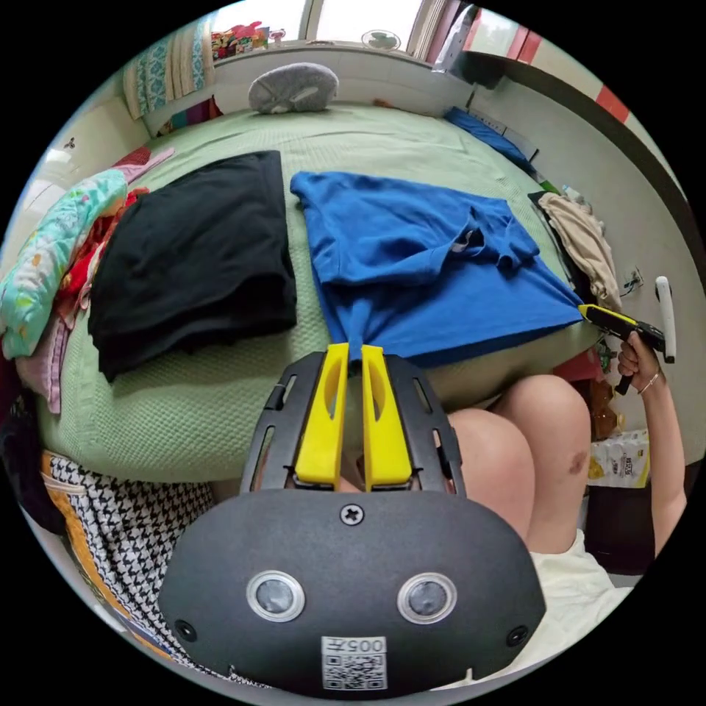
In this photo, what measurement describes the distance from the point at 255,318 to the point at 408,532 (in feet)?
0.706

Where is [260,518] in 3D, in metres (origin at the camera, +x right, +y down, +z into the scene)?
(-0.027, 0.045, 0.044)

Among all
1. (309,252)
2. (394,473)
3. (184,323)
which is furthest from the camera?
(309,252)

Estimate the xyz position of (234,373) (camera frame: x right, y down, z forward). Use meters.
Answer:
(-0.150, 0.019, 0.227)

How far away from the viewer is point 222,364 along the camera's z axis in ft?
0.741

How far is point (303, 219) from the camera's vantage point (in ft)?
0.953

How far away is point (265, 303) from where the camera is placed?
0.202 metres

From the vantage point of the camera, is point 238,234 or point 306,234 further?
point 306,234

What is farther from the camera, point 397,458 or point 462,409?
point 462,409

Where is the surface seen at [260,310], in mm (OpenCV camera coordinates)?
(-101, -49, 200)

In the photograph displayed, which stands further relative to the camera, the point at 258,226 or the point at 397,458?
the point at 258,226

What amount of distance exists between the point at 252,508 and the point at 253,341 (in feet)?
0.751

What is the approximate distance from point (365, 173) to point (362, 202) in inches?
5.38

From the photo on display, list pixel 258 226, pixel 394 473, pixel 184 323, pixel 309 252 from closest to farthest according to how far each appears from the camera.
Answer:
1. pixel 394 473
2. pixel 184 323
3. pixel 258 226
4. pixel 309 252

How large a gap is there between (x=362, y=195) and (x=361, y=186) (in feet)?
0.123

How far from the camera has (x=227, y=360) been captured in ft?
0.751

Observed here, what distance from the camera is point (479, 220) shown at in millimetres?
332

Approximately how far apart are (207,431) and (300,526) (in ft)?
0.795

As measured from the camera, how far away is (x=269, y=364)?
0.239m

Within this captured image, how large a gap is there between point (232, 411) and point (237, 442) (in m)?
0.041

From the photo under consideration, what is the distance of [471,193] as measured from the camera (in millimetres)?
369

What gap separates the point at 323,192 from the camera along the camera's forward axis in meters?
0.297

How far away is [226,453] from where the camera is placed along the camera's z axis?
0.716 ft
